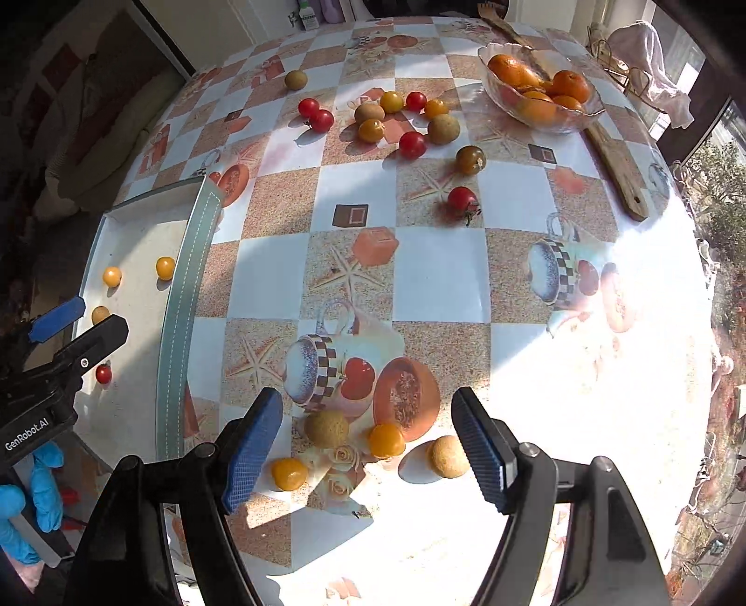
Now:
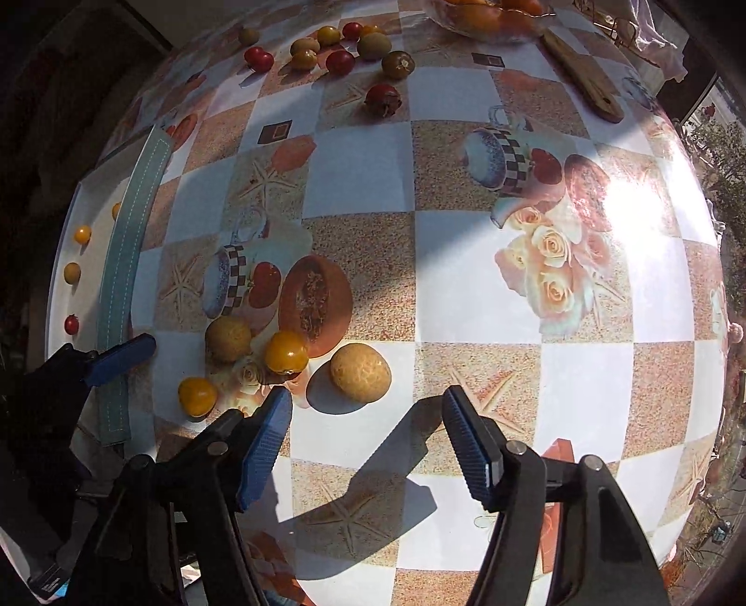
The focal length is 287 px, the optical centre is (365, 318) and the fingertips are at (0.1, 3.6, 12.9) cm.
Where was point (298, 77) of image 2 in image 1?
[365, 149]
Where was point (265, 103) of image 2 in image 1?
[332, 174]
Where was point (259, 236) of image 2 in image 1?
[349, 331]
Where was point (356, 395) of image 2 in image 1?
[453, 476]
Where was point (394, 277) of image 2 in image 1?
[474, 380]
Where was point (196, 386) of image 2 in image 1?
[290, 467]
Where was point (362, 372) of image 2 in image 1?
[459, 460]
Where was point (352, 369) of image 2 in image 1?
[452, 459]
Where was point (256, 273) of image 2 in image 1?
[348, 368]
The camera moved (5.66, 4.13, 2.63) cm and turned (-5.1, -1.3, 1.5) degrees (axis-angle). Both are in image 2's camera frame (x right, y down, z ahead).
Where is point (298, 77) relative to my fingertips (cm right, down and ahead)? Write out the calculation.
Same point in image 1: (365, 149)
Lens distortion: too large to triangulate
Estimated depth ≈ 17.2 cm
Right of the camera ≈ -5.6 cm
Down from the camera ≈ -20.2 cm
Offset = (right, down, depth) - fingertips = (-5.6, -20.2, 17.2) - (0.1, 3.6, 12.9) = (-5.7, -23.8, 4.3) cm
Would the fingertips close on that exact spot? no
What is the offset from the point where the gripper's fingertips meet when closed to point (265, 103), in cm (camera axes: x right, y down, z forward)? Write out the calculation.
Same point in image 1: (332, 174)
Lens distortion: too large to triangulate
Estimated depth ≈ 17.5 cm
Right of the camera ≈ -8.2 cm
Down from the camera ≈ -17.5 cm
Offset = (right, down, depth) - fingertips = (-8.2, -17.5, 17.5) - (0.1, 3.6, 12.9) = (-8.3, -21.1, 4.6) cm
Would the fingertips close on that exact spot? no
